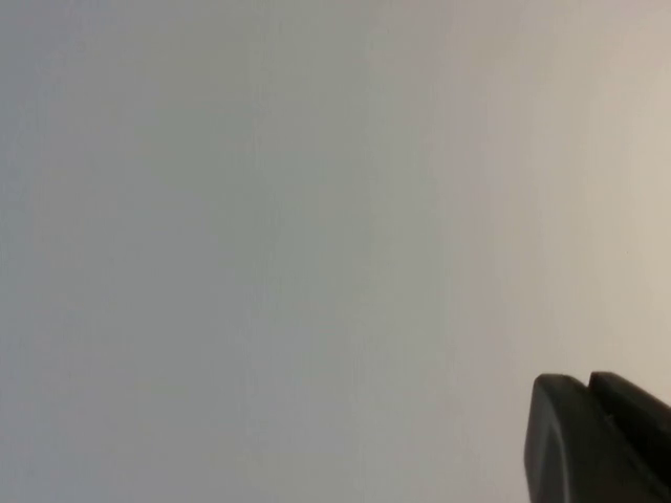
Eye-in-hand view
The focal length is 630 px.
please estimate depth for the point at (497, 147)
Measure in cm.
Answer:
About 37.1 cm
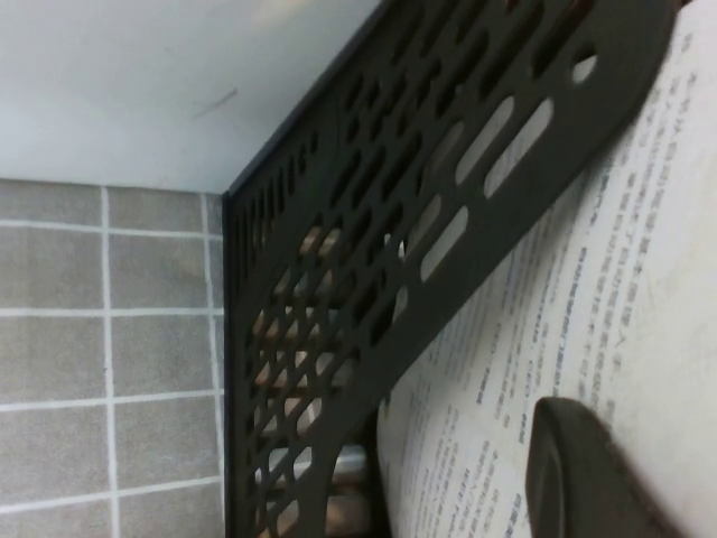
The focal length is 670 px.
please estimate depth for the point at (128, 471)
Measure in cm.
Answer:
About 32.2 cm
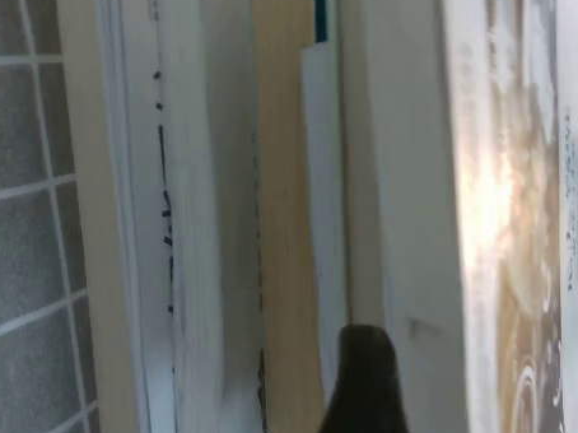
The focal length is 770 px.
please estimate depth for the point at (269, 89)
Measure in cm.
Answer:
About 25.4 cm
